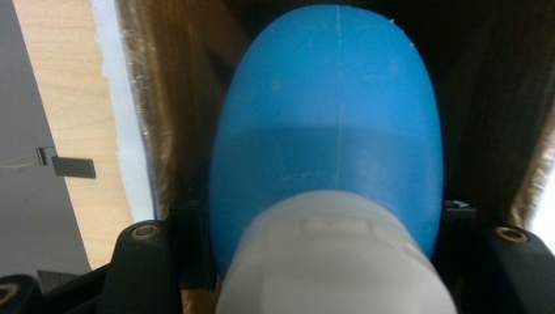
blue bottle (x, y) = <327, 111>
